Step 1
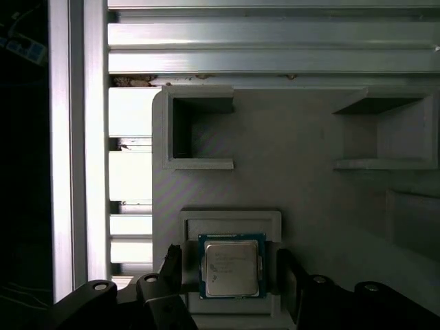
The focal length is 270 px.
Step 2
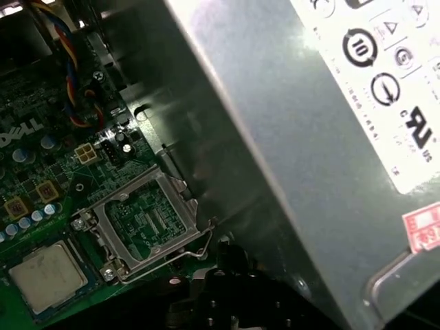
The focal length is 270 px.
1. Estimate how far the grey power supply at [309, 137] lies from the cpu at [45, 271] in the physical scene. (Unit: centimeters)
17.3 centimeters.
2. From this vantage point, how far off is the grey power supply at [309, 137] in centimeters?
4.3 centimeters.
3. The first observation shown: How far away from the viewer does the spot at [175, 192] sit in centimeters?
16.4 centimeters.
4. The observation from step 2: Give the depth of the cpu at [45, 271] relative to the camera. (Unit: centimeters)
15.5 centimeters.
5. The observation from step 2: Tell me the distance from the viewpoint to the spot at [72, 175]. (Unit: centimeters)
16.7 centimeters.
